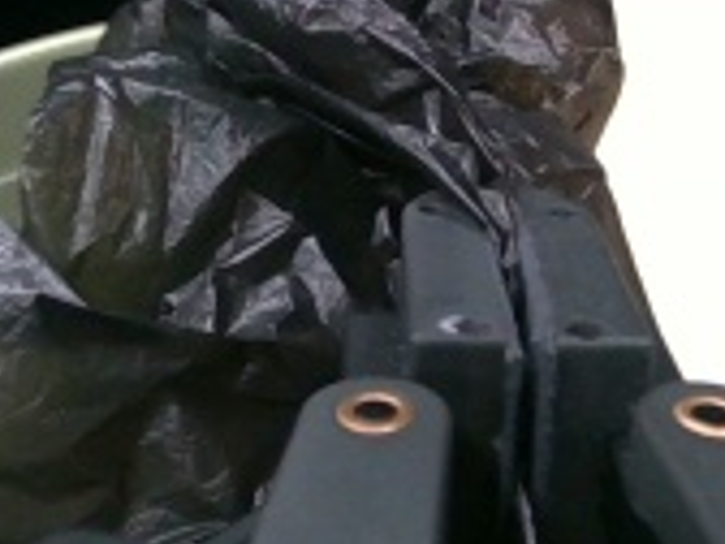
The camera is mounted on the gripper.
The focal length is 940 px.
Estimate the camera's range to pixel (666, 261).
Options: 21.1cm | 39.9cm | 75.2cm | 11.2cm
39.9cm

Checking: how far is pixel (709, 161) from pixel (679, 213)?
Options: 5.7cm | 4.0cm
4.0cm

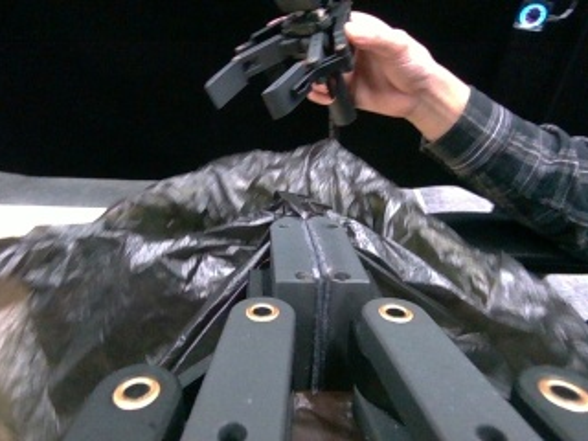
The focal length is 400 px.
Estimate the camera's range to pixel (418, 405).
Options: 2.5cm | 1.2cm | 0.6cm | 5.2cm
5.2cm

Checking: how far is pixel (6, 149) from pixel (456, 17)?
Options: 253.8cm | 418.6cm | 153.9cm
153.9cm

